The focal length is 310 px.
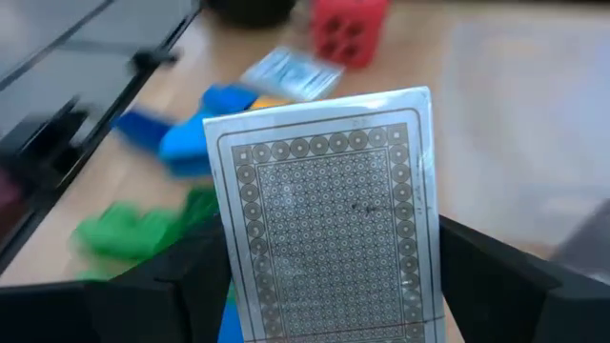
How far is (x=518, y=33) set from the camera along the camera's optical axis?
0.428m

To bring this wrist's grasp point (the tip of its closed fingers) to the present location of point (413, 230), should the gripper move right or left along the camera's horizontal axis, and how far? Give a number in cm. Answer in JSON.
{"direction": "right", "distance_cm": 2.4}

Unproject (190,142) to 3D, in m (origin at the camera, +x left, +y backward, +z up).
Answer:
(0.100, -0.262, 0.026)

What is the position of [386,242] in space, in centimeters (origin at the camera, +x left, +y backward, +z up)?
(-2.6, -9.9, -2.2)

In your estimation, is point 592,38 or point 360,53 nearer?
point 360,53

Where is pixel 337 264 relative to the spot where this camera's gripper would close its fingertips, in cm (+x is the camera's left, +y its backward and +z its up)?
(0.0, 0.9, -1.1)

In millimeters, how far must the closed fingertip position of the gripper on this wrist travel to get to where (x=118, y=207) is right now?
197

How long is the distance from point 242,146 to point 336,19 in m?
0.299

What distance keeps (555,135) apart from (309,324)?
33.5 centimetres

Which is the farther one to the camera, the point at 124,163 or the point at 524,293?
the point at 124,163

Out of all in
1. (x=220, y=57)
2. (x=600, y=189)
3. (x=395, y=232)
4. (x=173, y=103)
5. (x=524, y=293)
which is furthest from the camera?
(x=220, y=57)

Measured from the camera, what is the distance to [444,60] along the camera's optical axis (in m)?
0.391

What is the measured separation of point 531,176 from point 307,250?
0.269 metres

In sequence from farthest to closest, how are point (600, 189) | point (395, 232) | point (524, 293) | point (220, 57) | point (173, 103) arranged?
point (220, 57) → point (173, 103) → point (600, 189) → point (395, 232) → point (524, 293)

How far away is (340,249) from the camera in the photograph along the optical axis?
0.100 meters

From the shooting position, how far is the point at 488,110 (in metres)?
0.332

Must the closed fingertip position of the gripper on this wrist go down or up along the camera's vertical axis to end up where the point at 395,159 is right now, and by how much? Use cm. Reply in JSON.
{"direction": "up", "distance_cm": 2.3}

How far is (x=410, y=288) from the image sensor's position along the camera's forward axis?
3.93 inches

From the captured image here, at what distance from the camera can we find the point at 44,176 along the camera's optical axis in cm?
24.9

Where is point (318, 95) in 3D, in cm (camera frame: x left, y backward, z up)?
(-1.3, -33.0, 8.3)

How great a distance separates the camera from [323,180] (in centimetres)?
9.6

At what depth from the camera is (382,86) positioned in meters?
0.358

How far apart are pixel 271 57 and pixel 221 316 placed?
1.078 feet

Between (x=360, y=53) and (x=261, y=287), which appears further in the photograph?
(x=360, y=53)

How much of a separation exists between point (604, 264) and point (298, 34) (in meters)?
0.402

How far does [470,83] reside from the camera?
0.361m

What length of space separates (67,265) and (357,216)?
242mm
